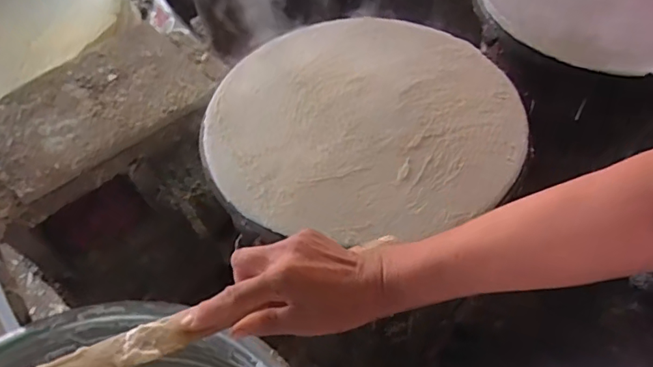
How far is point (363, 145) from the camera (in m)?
0.585
